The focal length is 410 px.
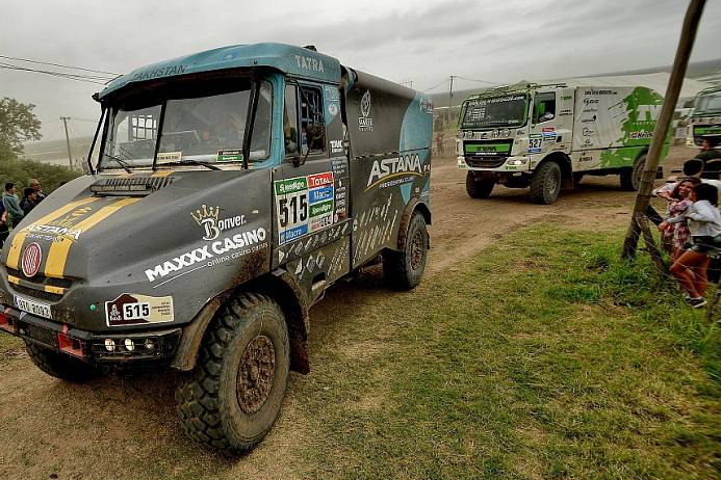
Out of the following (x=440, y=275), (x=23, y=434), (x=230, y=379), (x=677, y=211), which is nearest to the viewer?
(x=230, y=379)

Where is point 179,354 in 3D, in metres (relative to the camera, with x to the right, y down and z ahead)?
(-1.08, 0.68, 2.39)

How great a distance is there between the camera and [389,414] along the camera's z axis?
3.31 meters

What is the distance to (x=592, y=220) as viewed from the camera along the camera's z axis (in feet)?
31.1

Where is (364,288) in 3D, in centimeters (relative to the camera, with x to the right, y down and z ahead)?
(5, 72, 612)

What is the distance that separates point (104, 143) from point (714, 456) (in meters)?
5.34

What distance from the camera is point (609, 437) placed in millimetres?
2992

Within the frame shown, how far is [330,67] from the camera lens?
392 cm

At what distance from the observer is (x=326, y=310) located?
212 inches

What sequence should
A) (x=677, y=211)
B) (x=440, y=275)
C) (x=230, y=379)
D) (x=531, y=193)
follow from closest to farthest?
(x=230, y=379) → (x=677, y=211) → (x=440, y=275) → (x=531, y=193)

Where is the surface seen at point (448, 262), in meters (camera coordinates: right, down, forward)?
(1.50, 0.38, 7.09)

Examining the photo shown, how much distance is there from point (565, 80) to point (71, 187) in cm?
1297

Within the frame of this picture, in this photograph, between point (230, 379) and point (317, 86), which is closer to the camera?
point (230, 379)

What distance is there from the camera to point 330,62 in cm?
394

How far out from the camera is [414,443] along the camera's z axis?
299 centimetres

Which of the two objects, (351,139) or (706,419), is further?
(351,139)

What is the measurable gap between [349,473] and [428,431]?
0.68 metres

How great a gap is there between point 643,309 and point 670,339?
2.41 feet

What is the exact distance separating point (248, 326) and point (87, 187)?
1809mm

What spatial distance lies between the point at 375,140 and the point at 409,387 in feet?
9.08

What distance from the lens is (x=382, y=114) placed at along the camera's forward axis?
16.5 ft

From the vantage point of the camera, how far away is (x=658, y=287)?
16.6 feet

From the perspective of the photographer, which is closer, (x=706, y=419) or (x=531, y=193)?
(x=706, y=419)
